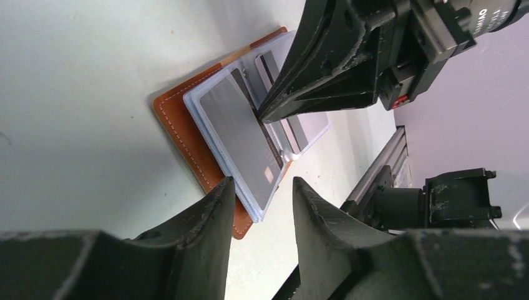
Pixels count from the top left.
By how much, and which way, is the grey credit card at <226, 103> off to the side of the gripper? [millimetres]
23 mm left
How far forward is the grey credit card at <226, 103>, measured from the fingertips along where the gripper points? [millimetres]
48 mm
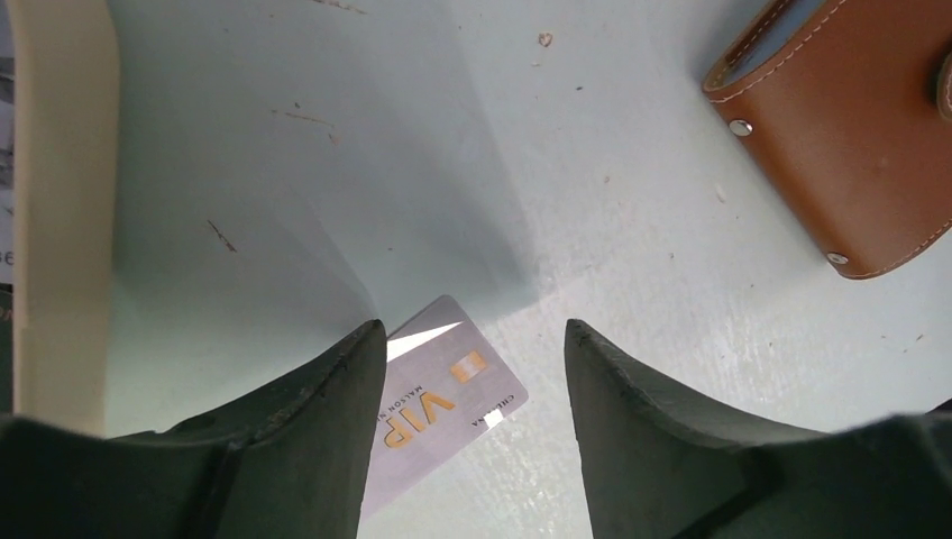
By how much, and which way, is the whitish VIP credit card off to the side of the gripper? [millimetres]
7 mm left
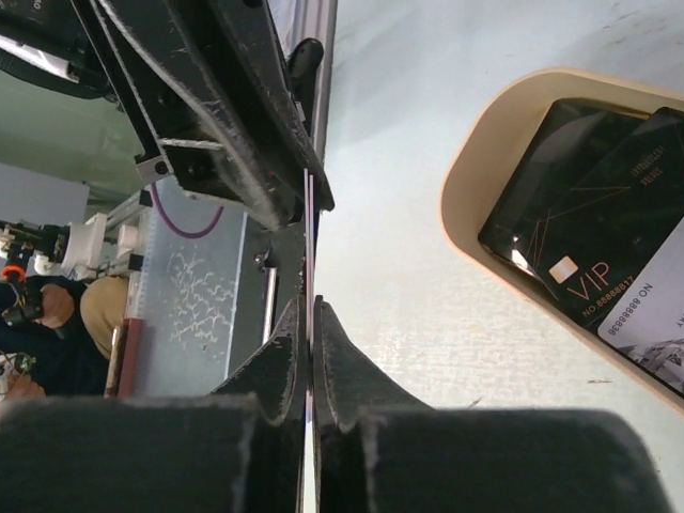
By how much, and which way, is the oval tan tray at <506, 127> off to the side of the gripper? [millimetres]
106 mm right
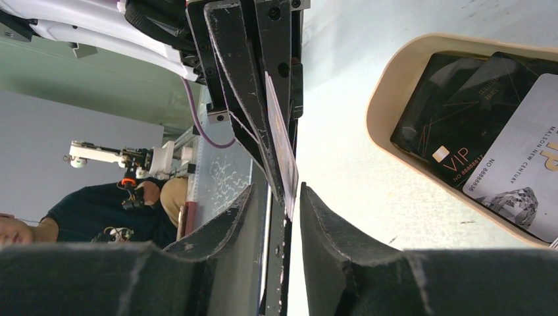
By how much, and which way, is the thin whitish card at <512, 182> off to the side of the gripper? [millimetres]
144 mm right
